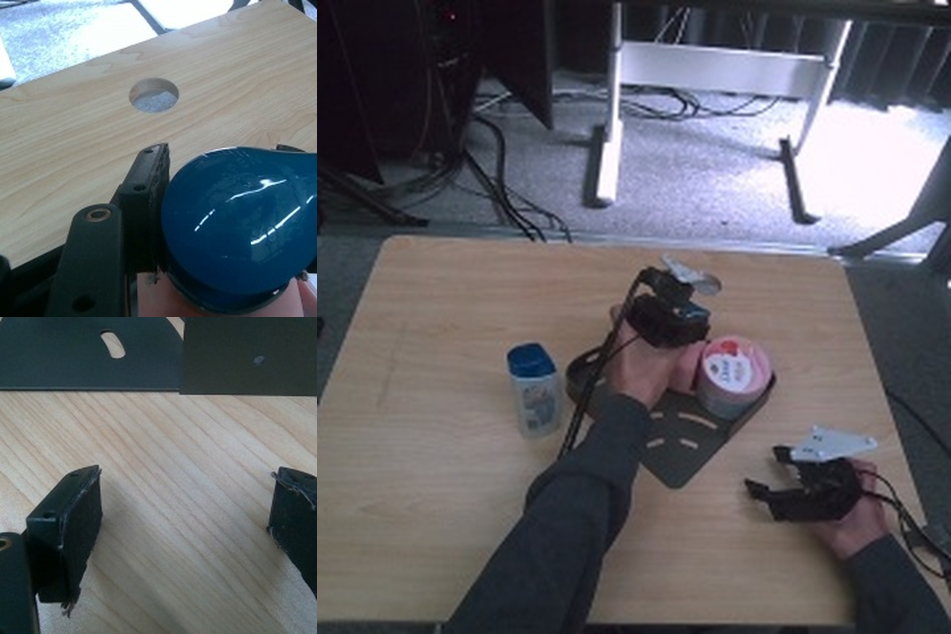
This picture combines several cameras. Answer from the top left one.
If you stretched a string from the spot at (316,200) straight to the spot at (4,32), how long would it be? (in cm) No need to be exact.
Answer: They're about 166 cm apart.
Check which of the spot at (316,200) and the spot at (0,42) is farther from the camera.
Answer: The more distant is the spot at (0,42).
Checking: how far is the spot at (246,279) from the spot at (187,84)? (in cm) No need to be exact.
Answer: The distance is about 25 cm.
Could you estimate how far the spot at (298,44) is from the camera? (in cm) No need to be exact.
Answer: Approximately 33 cm.
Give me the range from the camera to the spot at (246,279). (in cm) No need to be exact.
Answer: It's about 7 cm away.
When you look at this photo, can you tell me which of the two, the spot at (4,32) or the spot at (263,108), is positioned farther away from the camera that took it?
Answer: The spot at (4,32), it's more distant.
